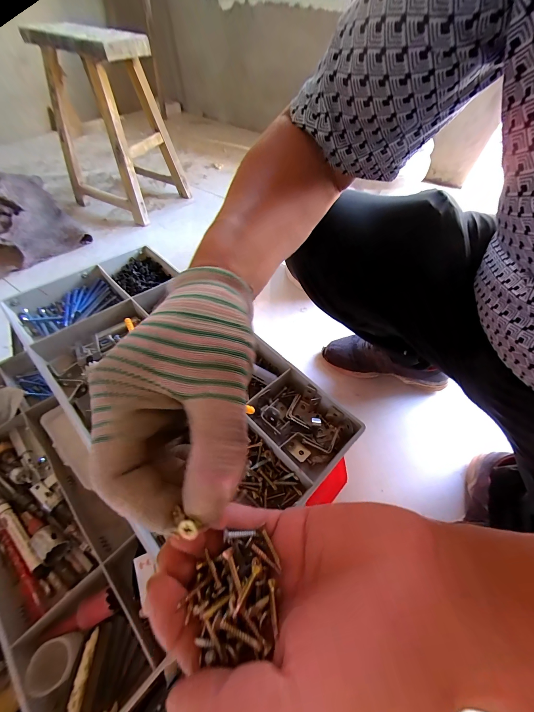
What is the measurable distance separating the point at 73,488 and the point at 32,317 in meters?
0.229

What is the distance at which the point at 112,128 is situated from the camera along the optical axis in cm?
80.5

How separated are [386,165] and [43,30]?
1.118m

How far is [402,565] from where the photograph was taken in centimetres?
11.8

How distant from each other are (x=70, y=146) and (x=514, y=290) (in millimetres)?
1257

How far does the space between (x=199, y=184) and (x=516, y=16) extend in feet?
4.253

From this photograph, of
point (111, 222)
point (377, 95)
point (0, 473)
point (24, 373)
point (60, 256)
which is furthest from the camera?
point (111, 222)

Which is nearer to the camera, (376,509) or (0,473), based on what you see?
(376,509)

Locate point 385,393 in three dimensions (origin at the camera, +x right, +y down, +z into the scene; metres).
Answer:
(0.275, 0.087, 0.629)

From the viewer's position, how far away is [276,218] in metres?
0.234

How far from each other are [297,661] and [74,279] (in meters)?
0.462

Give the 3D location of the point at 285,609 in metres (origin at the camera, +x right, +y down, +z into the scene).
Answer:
(0.009, 0.133, 0.142)

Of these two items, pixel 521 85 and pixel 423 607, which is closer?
pixel 423 607

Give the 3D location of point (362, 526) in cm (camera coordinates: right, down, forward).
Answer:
(4.9, 8.7, 13.9)

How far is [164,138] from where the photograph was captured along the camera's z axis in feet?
3.282

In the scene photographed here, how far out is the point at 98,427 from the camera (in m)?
0.125

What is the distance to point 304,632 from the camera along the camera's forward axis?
107 mm

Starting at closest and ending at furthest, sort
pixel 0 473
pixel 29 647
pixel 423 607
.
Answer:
1. pixel 423 607
2. pixel 29 647
3. pixel 0 473

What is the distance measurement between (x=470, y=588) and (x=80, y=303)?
1.538ft

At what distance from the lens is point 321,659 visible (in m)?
0.099

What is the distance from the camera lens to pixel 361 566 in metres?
0.122

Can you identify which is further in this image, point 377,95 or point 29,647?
point 29,647

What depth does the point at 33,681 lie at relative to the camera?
0.219m
